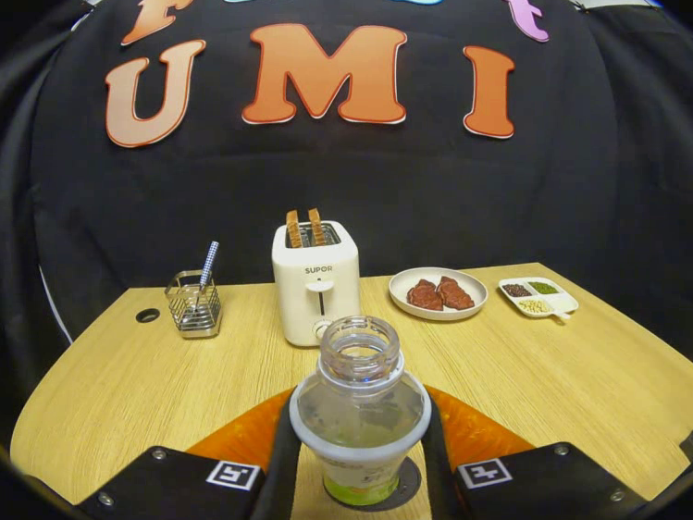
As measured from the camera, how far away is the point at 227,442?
85mm

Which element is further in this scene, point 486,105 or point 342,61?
point 486,105

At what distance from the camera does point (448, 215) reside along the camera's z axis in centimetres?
73.4

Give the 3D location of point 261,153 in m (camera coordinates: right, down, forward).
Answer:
(-0.187, -0.267, 0.606)

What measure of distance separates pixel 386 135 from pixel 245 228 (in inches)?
15.83

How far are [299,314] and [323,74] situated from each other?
0.579 m

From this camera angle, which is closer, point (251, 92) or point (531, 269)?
point (251, 92)

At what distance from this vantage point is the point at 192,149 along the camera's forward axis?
1.910 ft

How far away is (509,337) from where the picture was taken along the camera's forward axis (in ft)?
1.424

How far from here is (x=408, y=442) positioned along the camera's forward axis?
0.093 metres

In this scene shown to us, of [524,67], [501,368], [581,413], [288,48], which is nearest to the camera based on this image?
[581,413]

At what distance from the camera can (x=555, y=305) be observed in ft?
1.628

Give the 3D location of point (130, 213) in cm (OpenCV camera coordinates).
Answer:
(-55.0, -14.0, 62.1)

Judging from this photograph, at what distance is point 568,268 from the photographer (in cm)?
89.6

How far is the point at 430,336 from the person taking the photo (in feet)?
1.506

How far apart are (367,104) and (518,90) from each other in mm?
487

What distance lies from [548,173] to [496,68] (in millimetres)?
408
